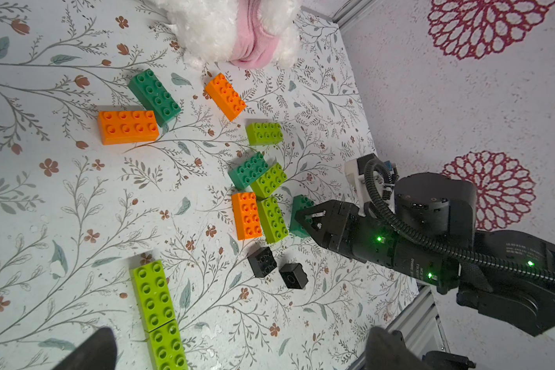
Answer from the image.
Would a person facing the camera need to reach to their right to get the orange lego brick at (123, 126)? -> Yes
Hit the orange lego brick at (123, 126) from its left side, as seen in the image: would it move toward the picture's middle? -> Yes
